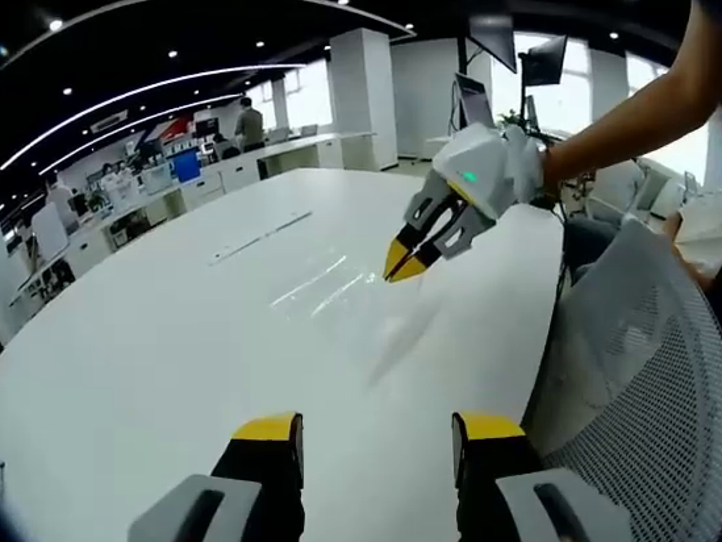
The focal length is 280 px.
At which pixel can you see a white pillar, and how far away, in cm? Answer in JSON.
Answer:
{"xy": [363, 92], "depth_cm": 384.0}

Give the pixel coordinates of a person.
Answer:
(249, 121)

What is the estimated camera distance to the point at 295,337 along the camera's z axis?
324mm

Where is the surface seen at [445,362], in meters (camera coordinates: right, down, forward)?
(0.087, 0.094, 0.268)

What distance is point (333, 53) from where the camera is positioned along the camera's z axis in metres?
3.733

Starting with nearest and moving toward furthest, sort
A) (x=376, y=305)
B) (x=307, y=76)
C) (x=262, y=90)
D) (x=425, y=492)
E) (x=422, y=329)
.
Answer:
(x=425, y=492)
(x=422, y=329)
(x=376, y=305)
(x=307, y=76)
(x=262, y=90)

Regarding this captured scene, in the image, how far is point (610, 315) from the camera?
203mm

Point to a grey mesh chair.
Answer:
[655,403]

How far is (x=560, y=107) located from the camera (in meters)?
2.987

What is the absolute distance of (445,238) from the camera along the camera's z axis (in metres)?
0.268

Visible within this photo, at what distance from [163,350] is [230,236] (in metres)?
0.383

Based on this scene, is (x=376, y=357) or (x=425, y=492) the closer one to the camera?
(x=425, y=492)

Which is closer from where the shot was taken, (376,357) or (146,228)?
(376,357)

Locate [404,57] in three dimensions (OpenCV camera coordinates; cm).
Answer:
(75.7, -409.0, 411.0)

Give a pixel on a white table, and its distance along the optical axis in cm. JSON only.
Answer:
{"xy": [168, 349], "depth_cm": 31.6}

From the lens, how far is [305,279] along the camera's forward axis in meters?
0.434

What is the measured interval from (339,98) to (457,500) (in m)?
5.118

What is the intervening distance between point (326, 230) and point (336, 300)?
25.1 centimetres

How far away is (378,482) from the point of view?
171 millimetres

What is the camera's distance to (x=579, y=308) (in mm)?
265

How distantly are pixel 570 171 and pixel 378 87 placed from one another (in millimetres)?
4713
